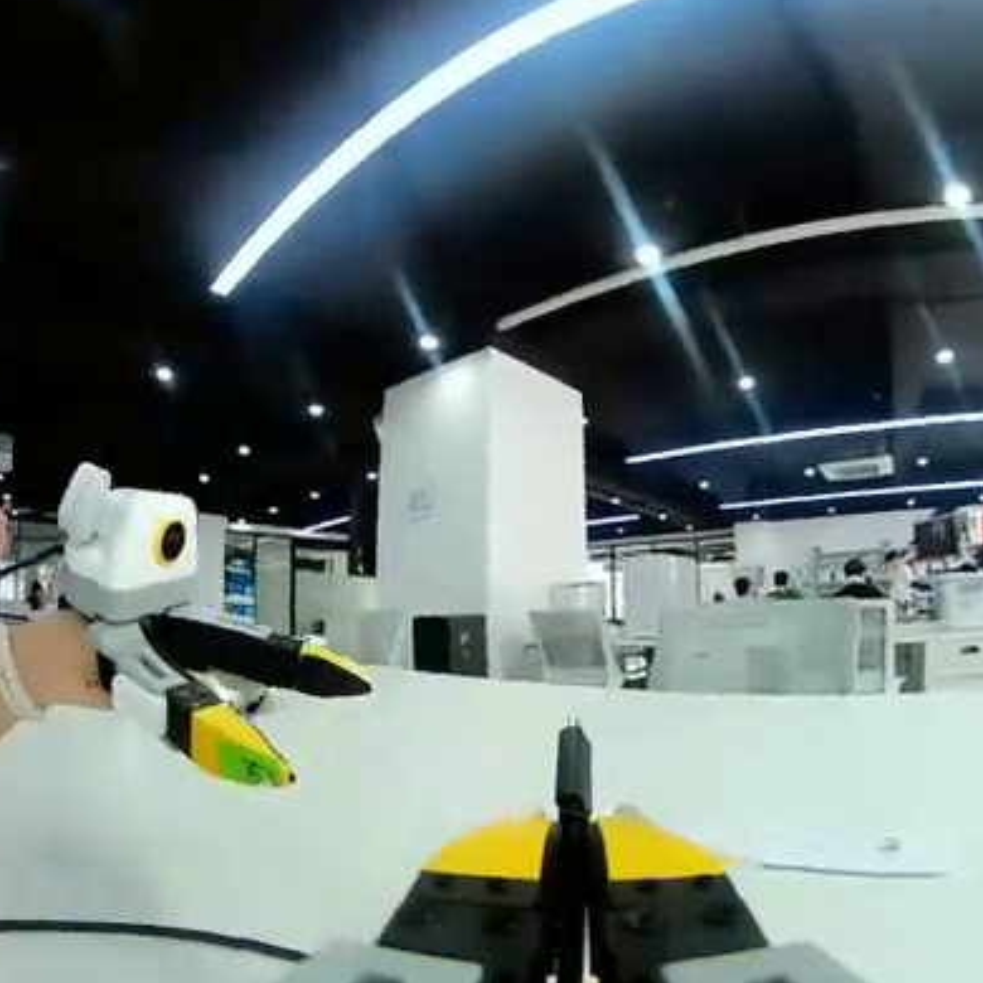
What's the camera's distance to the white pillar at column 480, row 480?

3.05 m

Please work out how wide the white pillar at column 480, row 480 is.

1.42 m

